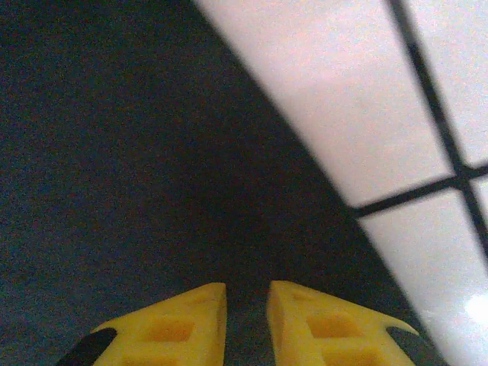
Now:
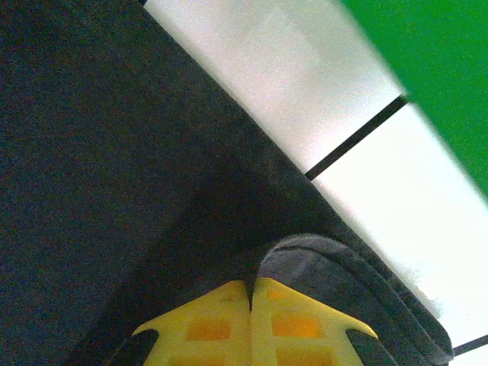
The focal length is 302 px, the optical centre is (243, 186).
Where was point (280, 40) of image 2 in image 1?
out of view
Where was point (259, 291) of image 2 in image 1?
on the gripper
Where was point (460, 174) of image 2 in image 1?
out of view
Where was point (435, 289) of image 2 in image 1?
out of view
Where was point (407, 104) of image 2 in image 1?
out of view
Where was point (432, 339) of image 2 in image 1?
out of view
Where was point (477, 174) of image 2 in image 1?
out of view
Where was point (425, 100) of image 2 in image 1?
out of view
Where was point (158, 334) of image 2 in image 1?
on the gripper
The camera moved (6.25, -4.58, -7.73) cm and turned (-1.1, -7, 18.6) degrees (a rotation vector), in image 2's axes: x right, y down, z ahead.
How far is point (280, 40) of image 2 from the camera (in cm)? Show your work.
In image 1: out of view, so can't triangulate
Depth: about 11.3 cm
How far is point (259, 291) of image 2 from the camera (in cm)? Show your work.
In image 1: it moves with the camera, so can't triangulate
Depth: about 8.1 cm
